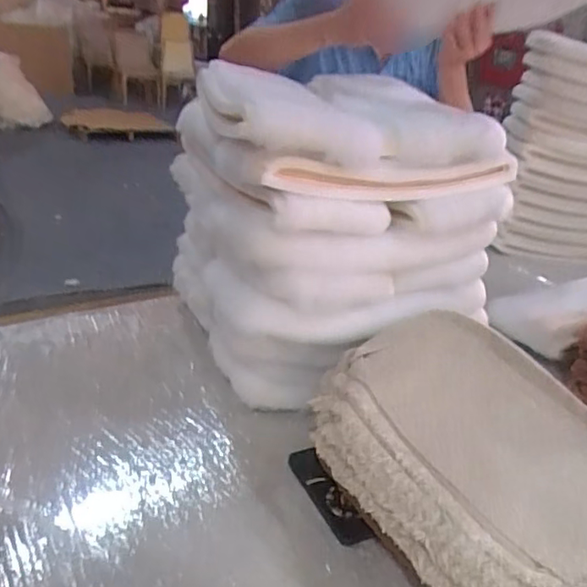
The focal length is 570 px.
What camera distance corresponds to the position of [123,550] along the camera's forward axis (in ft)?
2.277

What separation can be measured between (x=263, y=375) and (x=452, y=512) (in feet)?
1.295

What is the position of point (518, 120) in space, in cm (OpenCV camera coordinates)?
(62.4, -47.8, 157.4)

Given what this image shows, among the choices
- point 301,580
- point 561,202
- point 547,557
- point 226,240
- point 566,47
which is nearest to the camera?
point 547,557

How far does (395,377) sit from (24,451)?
0.534m

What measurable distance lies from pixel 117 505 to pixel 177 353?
36.7 cm

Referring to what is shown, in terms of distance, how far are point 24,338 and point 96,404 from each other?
0.224 m

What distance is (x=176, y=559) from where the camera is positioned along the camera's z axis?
0.677 meters

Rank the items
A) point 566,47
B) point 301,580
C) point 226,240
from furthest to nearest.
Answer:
point 566,47
point 226,240
point 301,580

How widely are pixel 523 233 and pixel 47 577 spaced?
1476 millimetres

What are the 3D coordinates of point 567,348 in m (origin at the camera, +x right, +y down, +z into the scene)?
(0.540, 0.107, 1.119)

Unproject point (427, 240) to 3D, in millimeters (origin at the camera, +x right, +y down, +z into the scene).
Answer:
(207, -82, 880)

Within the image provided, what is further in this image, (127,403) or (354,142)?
(127,403)

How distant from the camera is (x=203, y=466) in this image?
32.59 inches

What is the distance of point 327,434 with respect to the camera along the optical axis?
27.92 inches

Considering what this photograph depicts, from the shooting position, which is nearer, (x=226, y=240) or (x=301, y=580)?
(x=301, y=580)

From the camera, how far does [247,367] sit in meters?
0.927

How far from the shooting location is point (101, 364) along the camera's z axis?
103.1 centimetres

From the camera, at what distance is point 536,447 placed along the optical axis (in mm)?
700

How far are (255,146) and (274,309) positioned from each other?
0.789 feet

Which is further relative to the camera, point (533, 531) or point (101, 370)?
point (101, 370)

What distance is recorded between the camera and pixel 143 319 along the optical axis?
1.168m

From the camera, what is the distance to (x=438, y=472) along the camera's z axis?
64.8 cm
